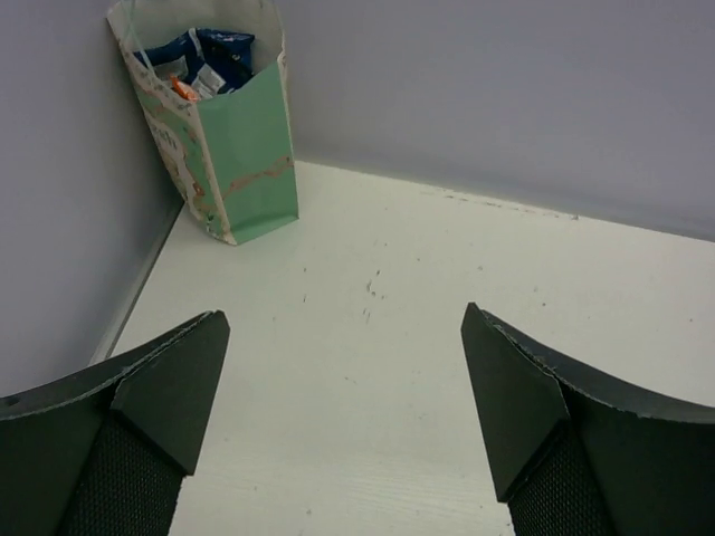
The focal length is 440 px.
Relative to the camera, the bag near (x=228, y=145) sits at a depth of 49 cm.
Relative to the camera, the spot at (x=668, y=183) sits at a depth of 75 cm.
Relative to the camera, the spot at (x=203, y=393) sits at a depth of 13 cm.
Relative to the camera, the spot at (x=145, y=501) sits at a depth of 10 cm.
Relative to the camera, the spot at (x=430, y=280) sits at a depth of 65 cm.
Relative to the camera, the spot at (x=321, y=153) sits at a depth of 78 cm.
